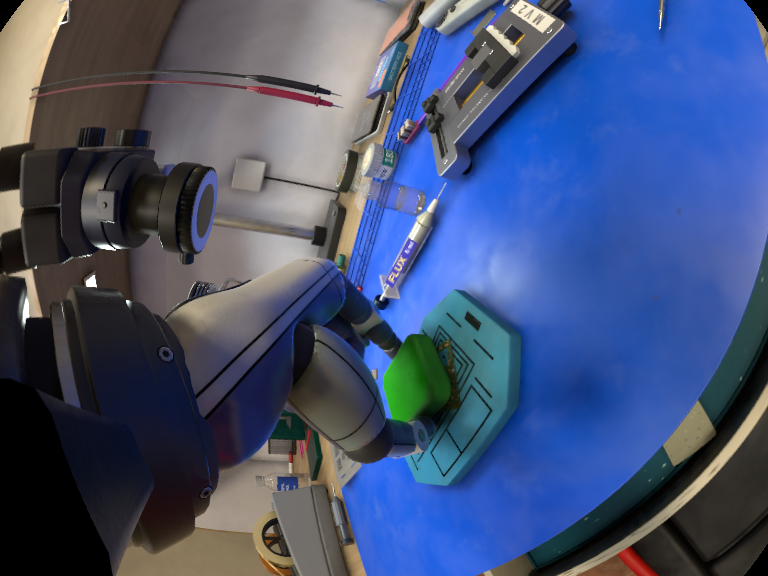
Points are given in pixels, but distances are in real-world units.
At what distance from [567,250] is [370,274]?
0.245m

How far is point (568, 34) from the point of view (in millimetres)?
74

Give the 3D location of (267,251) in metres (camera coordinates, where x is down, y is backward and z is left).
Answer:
(-0.088, -0.624, 0.280)

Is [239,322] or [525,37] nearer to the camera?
[239,322]

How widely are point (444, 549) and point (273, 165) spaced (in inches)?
26.62

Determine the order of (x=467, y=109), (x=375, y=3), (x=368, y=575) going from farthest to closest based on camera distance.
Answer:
(x=375, y=3) → (x=368, y=575) → (x=467, y=109)

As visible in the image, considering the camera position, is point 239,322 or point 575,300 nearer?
point 239,322

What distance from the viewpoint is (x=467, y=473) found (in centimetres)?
13.1

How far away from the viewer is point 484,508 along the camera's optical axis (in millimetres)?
111

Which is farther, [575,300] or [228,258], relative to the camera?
[228,258]

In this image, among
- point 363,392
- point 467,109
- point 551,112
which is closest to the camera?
point 363,392

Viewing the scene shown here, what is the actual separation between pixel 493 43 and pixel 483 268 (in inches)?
5.57

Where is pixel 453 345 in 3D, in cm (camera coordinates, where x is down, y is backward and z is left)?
(3.3, -15.2, -3.9)

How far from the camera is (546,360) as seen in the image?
4.09 inches

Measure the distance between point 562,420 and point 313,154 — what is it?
0.632 meters

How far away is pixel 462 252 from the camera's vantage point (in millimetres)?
172

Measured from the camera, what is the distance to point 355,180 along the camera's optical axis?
18.74 inches

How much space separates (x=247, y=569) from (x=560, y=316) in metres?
1.800

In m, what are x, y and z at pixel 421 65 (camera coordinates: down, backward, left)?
(-0.281, -0.270, -0.047)

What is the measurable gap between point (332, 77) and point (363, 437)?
667 millimetres

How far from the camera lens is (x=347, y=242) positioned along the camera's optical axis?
467 mm

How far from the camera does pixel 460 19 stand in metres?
0.172

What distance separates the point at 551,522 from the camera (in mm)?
74
